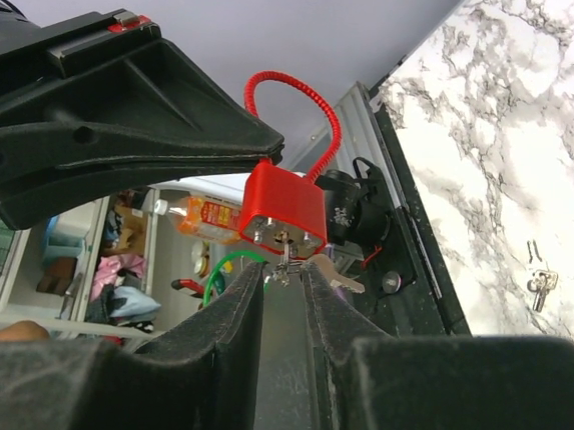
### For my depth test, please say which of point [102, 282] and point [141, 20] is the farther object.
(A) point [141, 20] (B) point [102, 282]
B

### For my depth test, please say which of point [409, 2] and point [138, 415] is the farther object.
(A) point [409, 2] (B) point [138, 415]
A

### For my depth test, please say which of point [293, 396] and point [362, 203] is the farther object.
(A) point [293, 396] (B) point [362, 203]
A

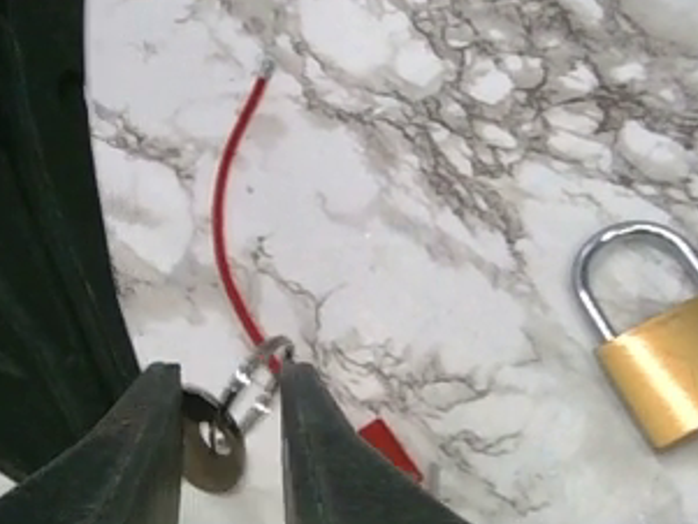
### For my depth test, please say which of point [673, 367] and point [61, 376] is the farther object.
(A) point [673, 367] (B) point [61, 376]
A

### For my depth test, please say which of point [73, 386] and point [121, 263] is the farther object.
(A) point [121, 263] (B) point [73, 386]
A

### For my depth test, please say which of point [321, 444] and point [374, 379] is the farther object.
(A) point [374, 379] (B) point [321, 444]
A

